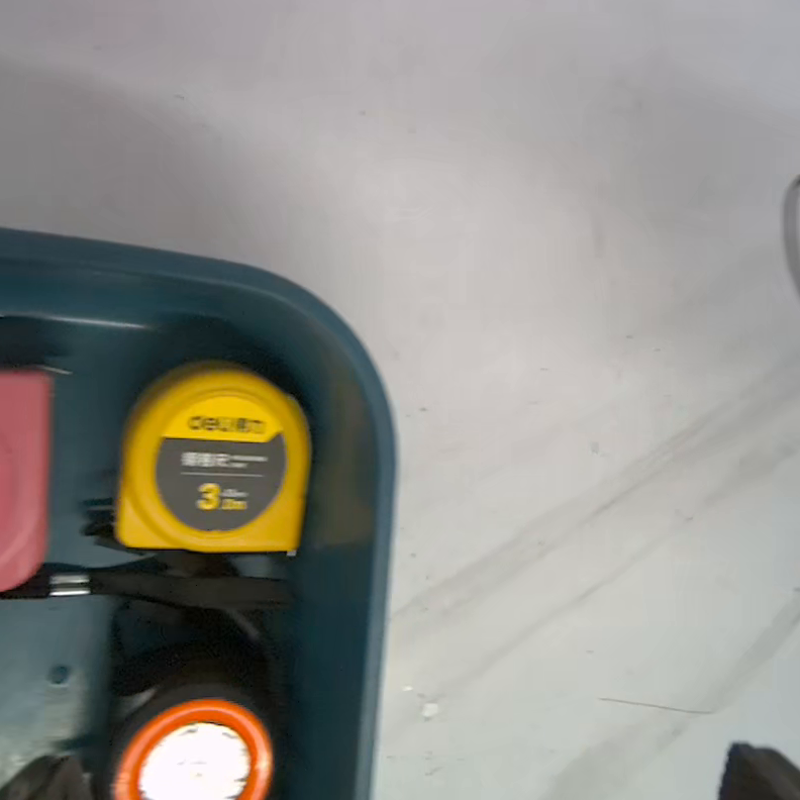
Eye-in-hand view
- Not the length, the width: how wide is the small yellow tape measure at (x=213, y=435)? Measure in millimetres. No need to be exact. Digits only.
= 55
